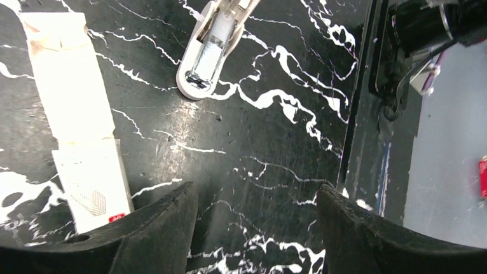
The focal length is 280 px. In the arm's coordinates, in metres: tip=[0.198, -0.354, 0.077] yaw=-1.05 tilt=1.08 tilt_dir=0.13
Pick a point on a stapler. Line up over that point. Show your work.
Stapler: at (219, 28)
Spot straight below the gripper: (207, 184)
Offset right in the picture ≈ -0.003 m
Offset up in the picture ≈ 0.107 m
Picture right, in the arm's axes = (cos(yaw), sin(yaw)) = (cos(-1.05), sin(-1.05)) = (0.498, -0.867)
Picture up, in the arm's axes = (-sin(yaw), cos(yaw)) = (0.867, 0.498)
Move = offset right × picture right + offset up × picture up = -0.003 × (0.498, -0.867) + 0.107 × (0.867, 0.498) = (0.091, 0.056) m
New position = tip + move = (0.198, -0.354) + (0.091, 0.056) = (0.289, -0.298) m
Length of the move = √(0.091² + 0.056²) = 0.107 m
Lined up before moving (within 0.02 m)? 0.107 ≥ 0.02, so no
